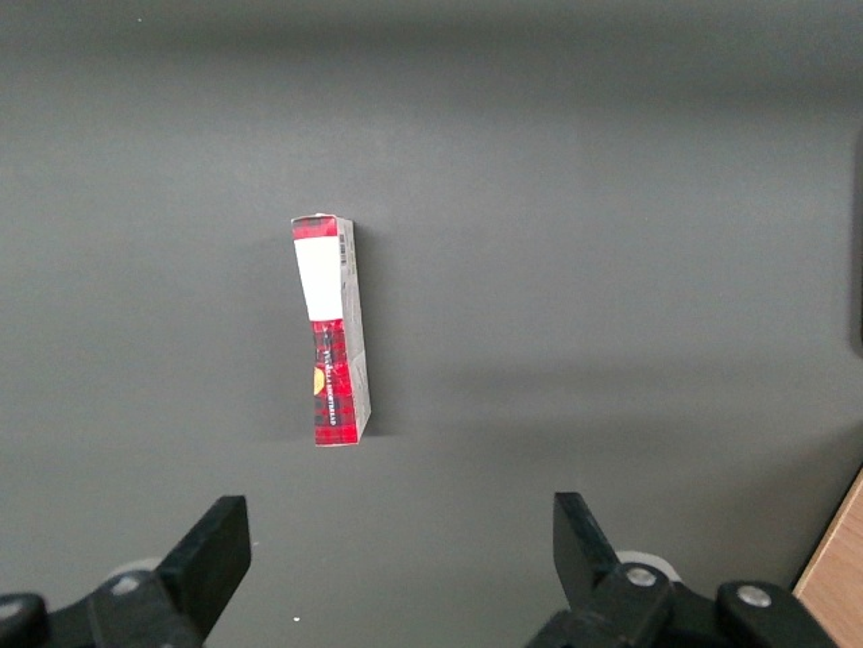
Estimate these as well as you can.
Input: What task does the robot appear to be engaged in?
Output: Possibly reaching to pick up an item.
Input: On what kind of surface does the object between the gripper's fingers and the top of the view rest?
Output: A plain grey surface.
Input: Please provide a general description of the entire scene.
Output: A narrow carton with a red plaid pattern and a blank white panel lies on a plain grey surface. Two black gripper fingers extend into view from the bottom edge. A piece of light brown, wood-like material is visible in the lower right corner.
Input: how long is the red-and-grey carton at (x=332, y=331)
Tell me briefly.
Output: Somewhere around 0.211 meters.
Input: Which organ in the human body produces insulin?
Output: The pancreas.
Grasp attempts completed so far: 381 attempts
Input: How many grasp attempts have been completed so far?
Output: 381 attempts
